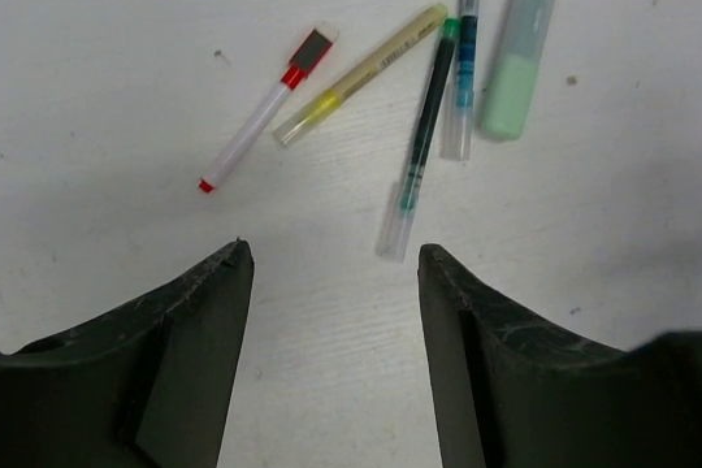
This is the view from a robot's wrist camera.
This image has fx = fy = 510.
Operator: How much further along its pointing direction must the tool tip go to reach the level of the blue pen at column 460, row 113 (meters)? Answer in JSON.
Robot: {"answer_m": 0.141}
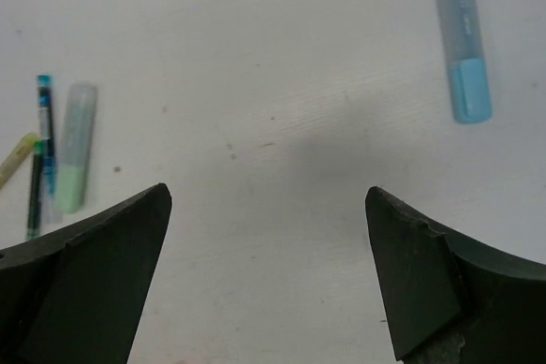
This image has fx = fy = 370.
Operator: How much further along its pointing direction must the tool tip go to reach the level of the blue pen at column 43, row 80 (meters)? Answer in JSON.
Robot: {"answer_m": 0.185}
